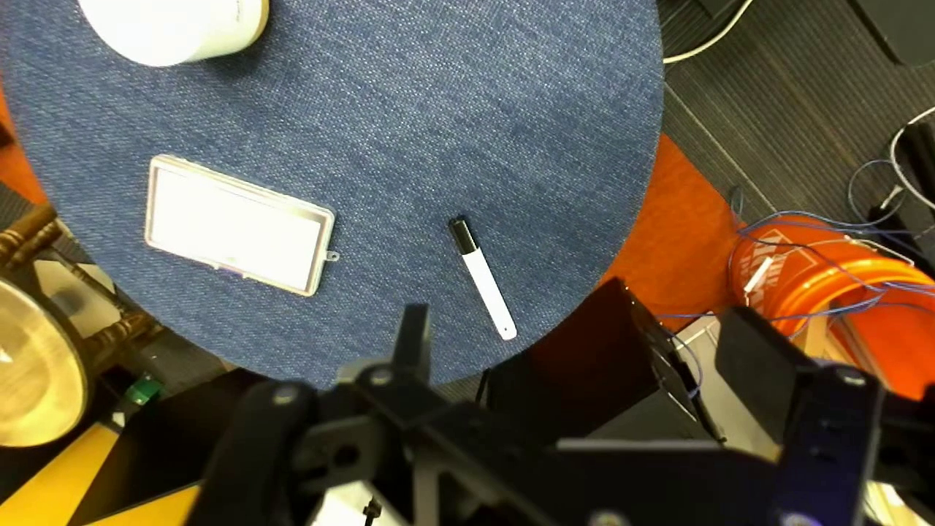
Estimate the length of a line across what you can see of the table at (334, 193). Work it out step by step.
Actual size ≈ 58.4 cm
Opposite edges: (47, 193), (643, 193)
Size in pixels = 643 - 47 = 596 px
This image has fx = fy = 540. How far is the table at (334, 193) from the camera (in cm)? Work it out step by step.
Depth = focal length * actual size / size in pixels = 540 * 58.4 / 596 = 52.9 cm
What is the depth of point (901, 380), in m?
1.03
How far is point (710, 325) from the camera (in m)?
1.26
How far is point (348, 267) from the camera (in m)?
0.55
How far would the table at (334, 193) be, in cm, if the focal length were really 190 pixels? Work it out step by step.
Depth = focal length * actual size / size in pixels = 190 * 58.4 / 596 = 18.6 cm
